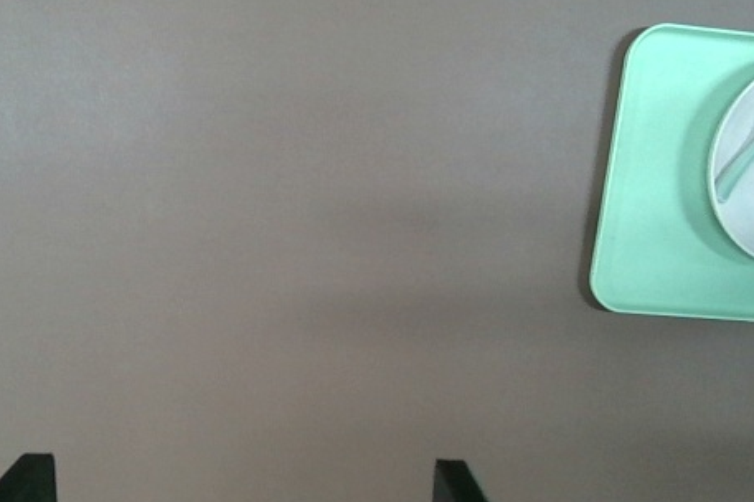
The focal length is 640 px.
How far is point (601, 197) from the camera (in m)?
0.597
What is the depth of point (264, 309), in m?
0.590
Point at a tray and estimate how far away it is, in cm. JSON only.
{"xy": [664, 258], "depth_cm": 60.8}
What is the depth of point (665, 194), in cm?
59.8
